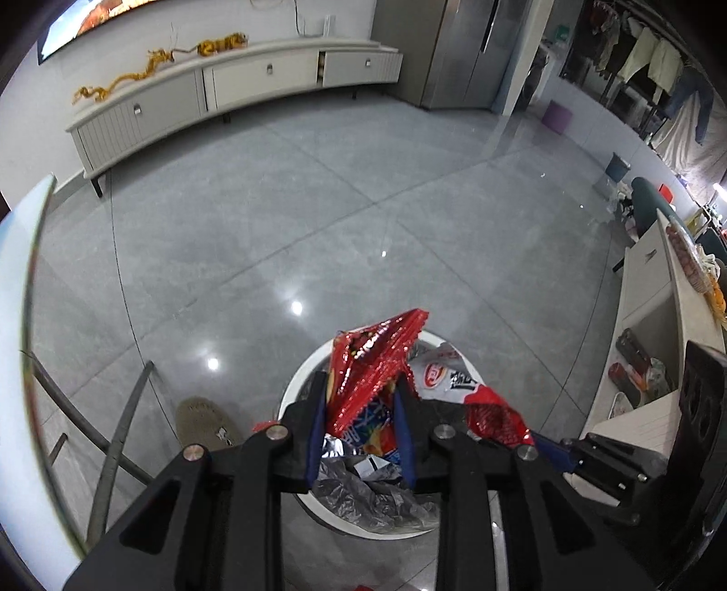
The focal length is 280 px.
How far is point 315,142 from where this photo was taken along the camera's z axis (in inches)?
40.12

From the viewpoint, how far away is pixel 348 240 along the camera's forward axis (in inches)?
29.29

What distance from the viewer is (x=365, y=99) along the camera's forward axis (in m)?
1.388

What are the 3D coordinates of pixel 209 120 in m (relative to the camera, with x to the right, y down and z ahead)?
(-0.812, -1.003, 1.094)

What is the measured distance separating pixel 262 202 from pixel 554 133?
313.5 centimetres

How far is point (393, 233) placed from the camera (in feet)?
2.556

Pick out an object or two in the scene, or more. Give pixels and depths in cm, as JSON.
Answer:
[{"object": "grey floor", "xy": [318, 204], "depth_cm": 80.8}]

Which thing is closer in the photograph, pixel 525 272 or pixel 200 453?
pixel 200 453

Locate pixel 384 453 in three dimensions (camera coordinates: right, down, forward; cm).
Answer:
(1.1, 6.7, 11.5)

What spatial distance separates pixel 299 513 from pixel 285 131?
1369 millimetres

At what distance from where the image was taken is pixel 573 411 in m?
0.561

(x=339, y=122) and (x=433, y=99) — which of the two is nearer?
(x=339, y=122)

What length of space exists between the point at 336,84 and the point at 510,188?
1052 millimetres

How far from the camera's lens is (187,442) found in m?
0.382

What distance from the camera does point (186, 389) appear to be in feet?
1.597

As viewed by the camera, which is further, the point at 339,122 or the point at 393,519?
the point at 339,122

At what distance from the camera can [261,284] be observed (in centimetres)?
64.0

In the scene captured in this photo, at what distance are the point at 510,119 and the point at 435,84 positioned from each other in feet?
3.610
